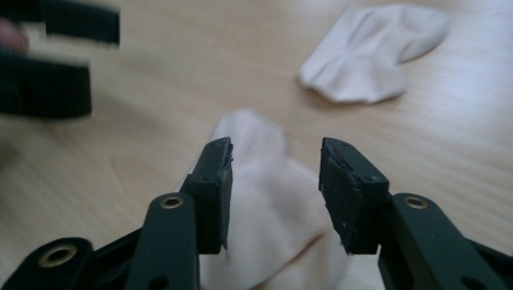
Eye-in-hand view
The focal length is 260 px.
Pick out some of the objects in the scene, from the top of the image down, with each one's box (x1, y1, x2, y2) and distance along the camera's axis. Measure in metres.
1. white sock: [298, 4, 449, 103], 0.198 m
2. white sock: [200, 110, 333, 290], 0.139 m

